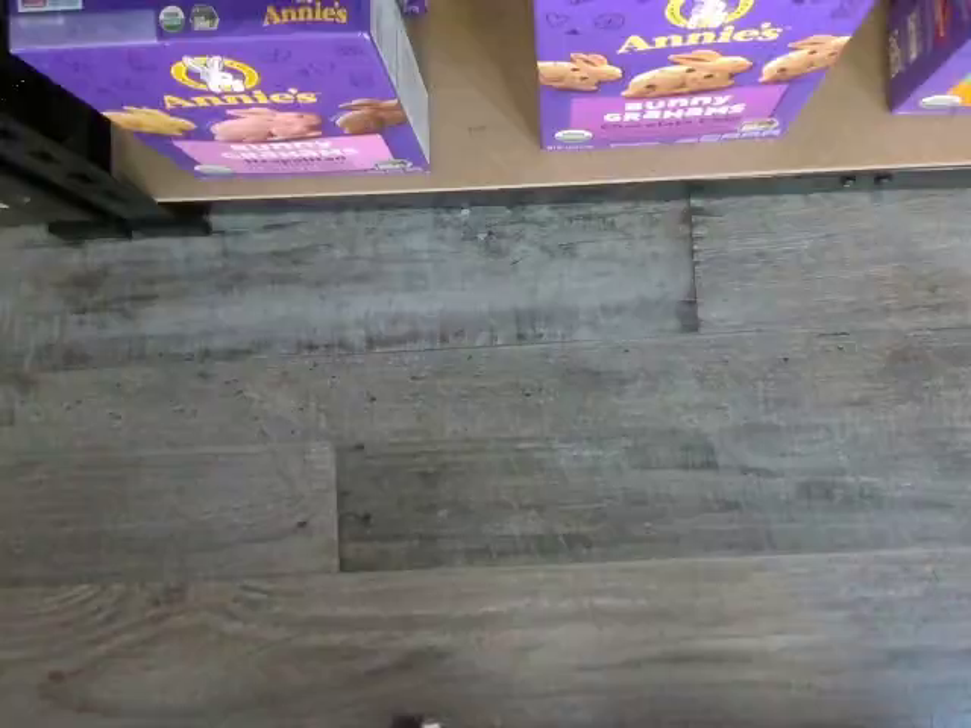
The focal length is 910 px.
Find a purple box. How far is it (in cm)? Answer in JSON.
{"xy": [634, 72], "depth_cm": 42.2}
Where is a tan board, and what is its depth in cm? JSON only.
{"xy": [474, 41], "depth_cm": 54.2}
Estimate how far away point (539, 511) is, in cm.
58.7
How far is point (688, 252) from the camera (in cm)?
59.6
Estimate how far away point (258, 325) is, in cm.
61.1
